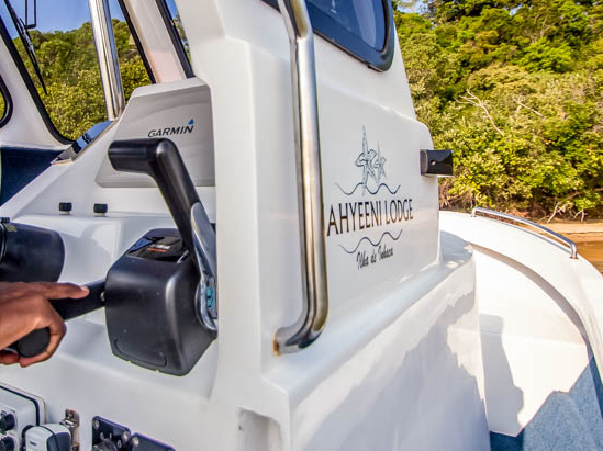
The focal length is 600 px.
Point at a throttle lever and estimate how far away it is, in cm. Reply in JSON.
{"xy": [178, 206], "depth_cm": 67.0}
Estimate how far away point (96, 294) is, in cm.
72.8
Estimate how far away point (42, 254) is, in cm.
90.8
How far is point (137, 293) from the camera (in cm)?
71.0
